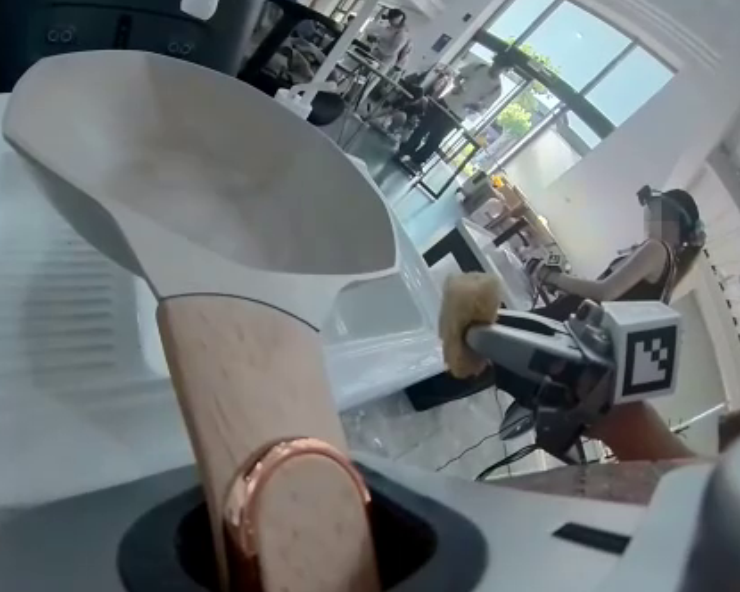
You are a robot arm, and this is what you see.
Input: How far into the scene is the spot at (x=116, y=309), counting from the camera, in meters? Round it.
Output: 0.17 meters.
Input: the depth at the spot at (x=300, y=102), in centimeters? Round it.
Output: Roughly 34 centimeters.
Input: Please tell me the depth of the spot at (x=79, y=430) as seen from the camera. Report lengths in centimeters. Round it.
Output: Approximately 10 centimeters.
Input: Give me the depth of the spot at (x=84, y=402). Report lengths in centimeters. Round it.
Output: Close to 11 centimeters.
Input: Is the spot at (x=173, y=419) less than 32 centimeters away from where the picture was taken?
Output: yes
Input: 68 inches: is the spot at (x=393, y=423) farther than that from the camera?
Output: no
